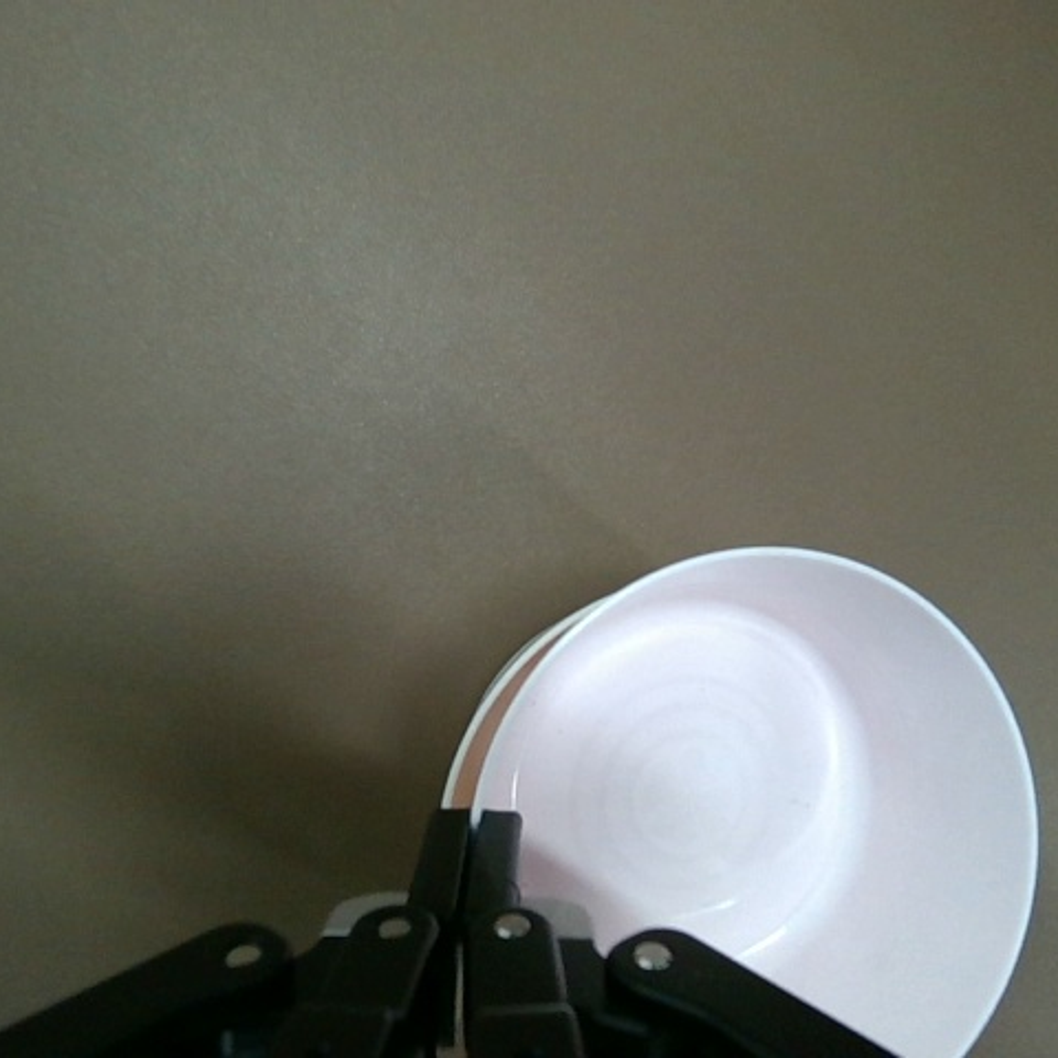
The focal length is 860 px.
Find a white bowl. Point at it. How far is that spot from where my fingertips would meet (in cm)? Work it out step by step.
Where the fingertips would meet: at (473, 861), depth ~ 16.4 cm
White bowl: at (757, 754), depth ~ 19.9 cm
Ahead = object depth - fingertip depth = 19.9 - 16.4 = 3.5 cm
Right of the fingertips ~ 6.4 cm
Down from the fingertips ~ -1.2 cm
Distance = sqrt(ahead**2 + right**2 + down**2) = sqrt(3.5**2 + 6.4**2 + (-1.2)**2) = 7.4 cm
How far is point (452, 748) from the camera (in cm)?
22.8
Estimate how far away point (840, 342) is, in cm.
24.7
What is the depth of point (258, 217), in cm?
21.1
